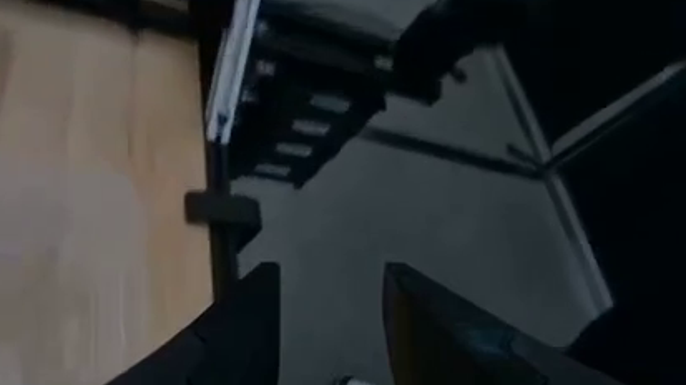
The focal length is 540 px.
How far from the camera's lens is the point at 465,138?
2.16 m

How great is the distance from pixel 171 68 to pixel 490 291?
149.1 cm

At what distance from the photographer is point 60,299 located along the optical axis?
0.32 m

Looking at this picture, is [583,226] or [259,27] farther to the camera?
[583,226]

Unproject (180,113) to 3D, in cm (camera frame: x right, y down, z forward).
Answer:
(-13.6, -6.6, 43.9)

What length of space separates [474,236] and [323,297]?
2.246 ft

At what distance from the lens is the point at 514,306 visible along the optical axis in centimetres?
177.0

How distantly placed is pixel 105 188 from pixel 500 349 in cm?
35.2

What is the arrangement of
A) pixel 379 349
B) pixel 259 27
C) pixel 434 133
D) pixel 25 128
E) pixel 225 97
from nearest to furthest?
pixel 25 128 → pixel 225 97 → pixel 259 27 → pixel 379 349 → pixel 434 133

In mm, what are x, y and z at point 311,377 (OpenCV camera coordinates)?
(-76, 435, 1254)

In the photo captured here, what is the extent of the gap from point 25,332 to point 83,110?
0.17m

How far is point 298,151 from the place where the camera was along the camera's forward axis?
0.64 metres

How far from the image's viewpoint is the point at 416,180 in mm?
1849

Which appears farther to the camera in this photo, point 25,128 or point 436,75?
point 436,75

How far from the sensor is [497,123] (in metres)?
2.35

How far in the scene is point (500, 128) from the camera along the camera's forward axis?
2.33 meters

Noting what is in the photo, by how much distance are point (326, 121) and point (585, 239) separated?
6.071ft

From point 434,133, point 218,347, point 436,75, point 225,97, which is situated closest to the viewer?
point 218,347

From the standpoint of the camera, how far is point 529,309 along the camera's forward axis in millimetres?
1799

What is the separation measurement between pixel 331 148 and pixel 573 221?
1817 mm

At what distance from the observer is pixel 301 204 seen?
151.7cm

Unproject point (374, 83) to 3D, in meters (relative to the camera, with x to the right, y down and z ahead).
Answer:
(0.033, -0.120, 0.600)

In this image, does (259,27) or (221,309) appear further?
(259,27)
